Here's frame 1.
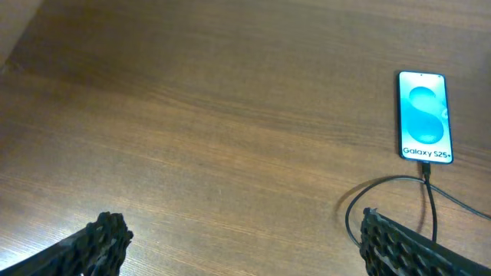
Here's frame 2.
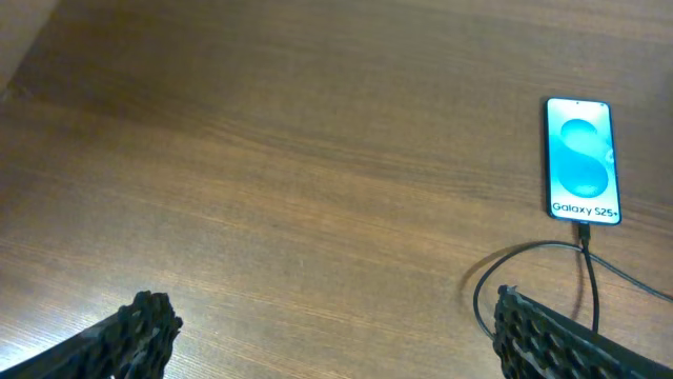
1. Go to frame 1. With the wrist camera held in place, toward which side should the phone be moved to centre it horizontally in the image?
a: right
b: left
b: left
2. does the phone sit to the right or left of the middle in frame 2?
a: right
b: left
a: right
